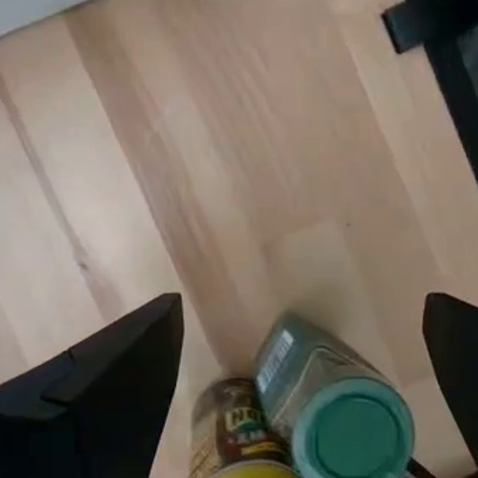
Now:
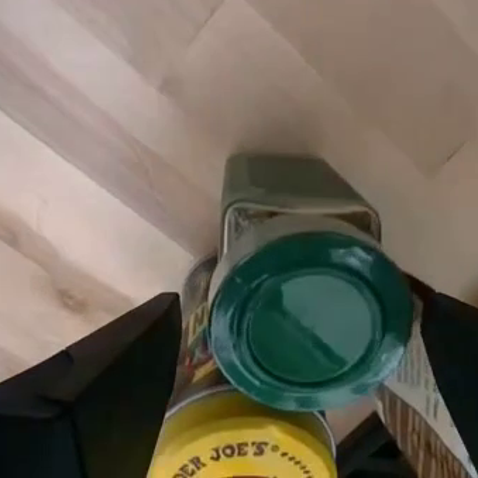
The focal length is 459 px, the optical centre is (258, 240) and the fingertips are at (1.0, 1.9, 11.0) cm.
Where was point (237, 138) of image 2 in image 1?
[293, 302]
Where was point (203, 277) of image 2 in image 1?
[234, 389]
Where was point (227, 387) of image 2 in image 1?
[282, 465]
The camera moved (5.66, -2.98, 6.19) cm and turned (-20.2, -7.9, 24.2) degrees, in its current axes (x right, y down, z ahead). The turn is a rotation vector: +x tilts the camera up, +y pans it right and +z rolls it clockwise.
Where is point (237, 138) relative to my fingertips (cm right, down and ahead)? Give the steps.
Same point in image 1: (293, 302)
Lens distortion: small
Corrected for the turn = (293, 302) rotated by (20.2, 7.9, -24.2) degrees = (346, 108)
Parallax in x = 346 - 237 = 109 px
Pixels from centre = 346 - 258 = 88 px
Depth = (focal length * move right - pixels from centre * move ahead) / parallax = (459 * 5.66 - 88 * 6.19) / 109 = (2597.94 - 544.72) / 109 = 2053.22 / 109 = 18.8 cm
Right of the camera = (x - centre x) * depth / focal length = (237 - 258) * 18.8 / 459 = -0.9 cm
Down from the camera = (y - centre y) * depth / focal length = (138 - 240) * 18.8 / 459 = -4.2 cm
From the fingertips = (right, down, depth) - fingertips = (-0.9, -4.2, 18.8) - (1.0, 1.9, 11.0) = (-1.9, -6.1, 7.8) cm
Would closing now pinch that exact spot? no
